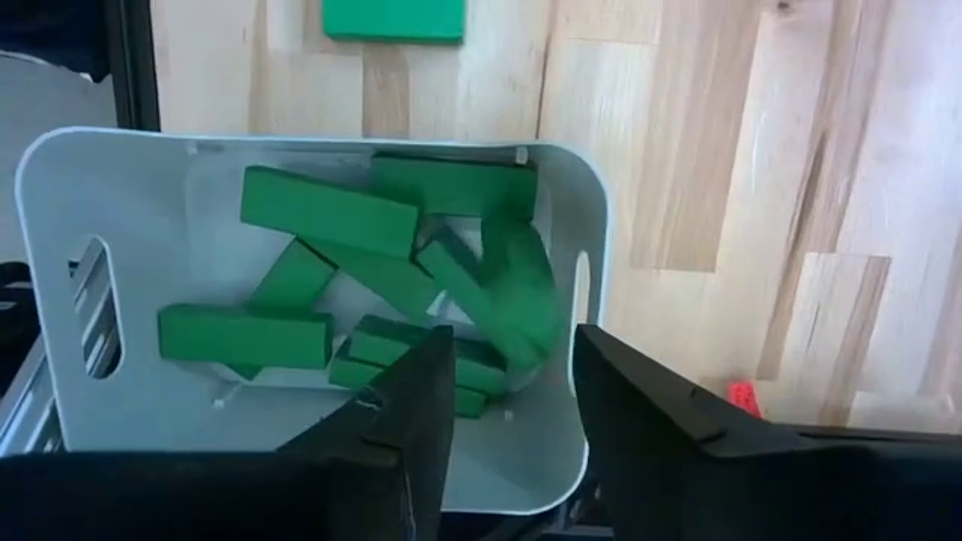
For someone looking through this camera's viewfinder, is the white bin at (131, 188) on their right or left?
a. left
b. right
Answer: a
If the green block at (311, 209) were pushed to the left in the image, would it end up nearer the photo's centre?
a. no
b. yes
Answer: a
